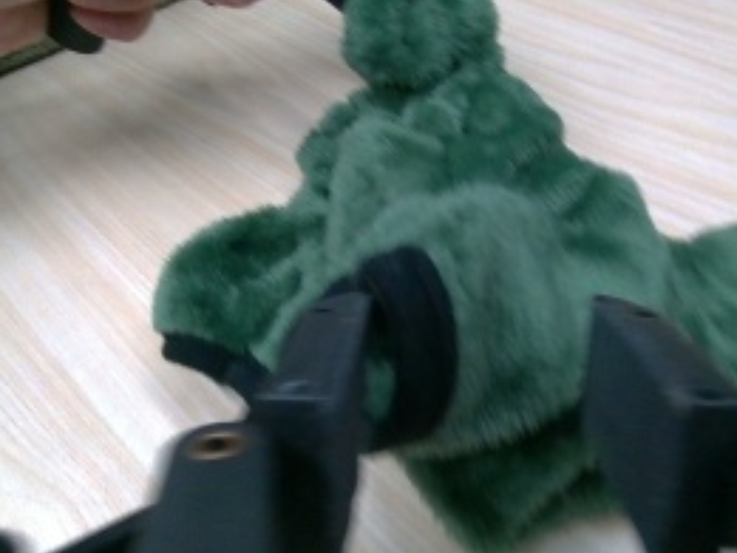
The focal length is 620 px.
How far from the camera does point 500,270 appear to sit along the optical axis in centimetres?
12.5

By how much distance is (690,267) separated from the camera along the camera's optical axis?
182mm

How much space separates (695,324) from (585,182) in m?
0.05

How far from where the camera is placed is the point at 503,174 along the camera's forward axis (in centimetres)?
18.6

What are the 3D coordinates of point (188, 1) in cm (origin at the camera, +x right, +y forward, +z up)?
(-10.8, 38.8, 16.7)

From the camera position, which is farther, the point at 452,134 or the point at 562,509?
the point at 452,134

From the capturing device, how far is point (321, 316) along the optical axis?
0.307ft

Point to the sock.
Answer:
[483, 194]

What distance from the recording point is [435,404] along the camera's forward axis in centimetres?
11.0

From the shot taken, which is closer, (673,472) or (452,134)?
(673,472)

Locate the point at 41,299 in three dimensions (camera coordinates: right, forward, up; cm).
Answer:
(-12.0, 23.7, -0.9)

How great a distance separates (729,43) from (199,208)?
26.6 centimetres

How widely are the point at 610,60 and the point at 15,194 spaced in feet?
0.92

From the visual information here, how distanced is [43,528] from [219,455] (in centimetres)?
14.3

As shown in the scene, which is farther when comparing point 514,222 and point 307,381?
point 514,222

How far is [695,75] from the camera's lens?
11.09 inches

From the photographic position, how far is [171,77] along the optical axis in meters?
0.33

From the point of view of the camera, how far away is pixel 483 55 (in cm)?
21.2
